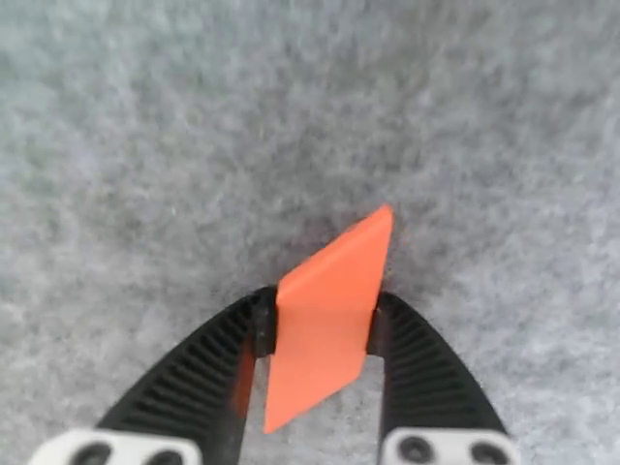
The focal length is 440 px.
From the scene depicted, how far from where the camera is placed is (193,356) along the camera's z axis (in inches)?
3.76

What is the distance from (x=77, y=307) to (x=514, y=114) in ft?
0.398

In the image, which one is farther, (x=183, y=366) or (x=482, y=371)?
(x=482, y=371)

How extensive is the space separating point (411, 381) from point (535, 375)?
57mm

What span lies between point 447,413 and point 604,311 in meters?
0.065

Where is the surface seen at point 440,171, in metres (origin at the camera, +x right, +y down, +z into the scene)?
(0.029, -0.015, 0.105)

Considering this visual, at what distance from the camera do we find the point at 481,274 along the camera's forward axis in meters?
0.115

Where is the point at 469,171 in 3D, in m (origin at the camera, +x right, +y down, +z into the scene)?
(0.036, -0.015, 0.105)

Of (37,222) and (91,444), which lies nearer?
(91,444)

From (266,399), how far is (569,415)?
3.62 inches

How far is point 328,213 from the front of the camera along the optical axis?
10.9 centimetres

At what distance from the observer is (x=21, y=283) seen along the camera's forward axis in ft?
0.383

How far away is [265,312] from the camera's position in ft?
0.360

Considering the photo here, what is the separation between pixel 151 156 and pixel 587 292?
0.117 meters

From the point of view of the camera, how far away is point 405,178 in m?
0.105

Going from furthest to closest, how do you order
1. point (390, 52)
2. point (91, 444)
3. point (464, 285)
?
point (464, 285) → point (390, 52) → point (91, 444)

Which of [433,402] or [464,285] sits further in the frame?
[464,285]

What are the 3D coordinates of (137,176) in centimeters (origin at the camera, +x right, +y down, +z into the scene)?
(-4.4, -1.4, 10.5)

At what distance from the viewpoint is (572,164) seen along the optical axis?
10.4cm

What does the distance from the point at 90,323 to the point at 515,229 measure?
116 mm

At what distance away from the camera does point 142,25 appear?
93 millimetres

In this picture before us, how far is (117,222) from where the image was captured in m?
0.110

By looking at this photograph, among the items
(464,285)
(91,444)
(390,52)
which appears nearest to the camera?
(91,444)
